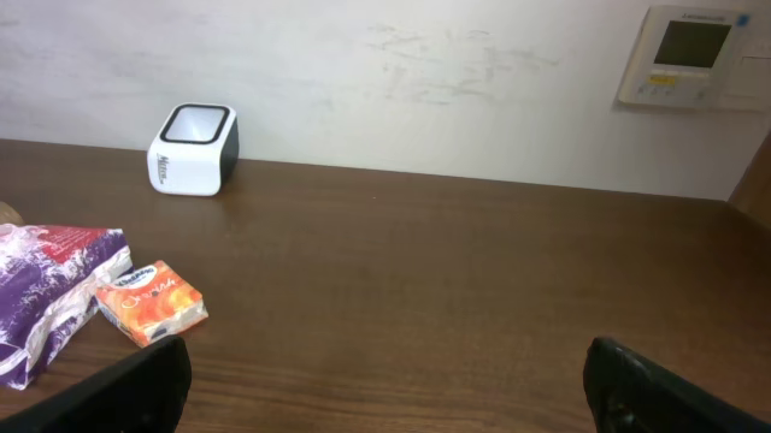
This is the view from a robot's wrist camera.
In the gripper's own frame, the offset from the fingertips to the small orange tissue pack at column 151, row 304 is 18 centimetres to the left, 11 centimetres down and 17 centimetres forward.
